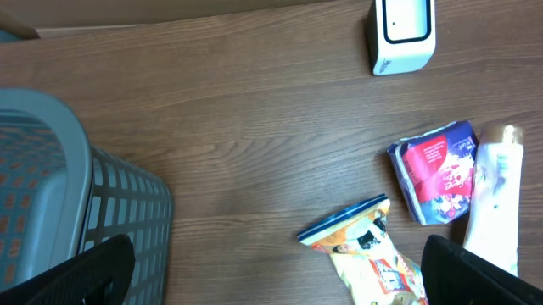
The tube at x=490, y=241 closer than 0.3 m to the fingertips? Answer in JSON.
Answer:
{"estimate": false}
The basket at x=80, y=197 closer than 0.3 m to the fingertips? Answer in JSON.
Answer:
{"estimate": true}
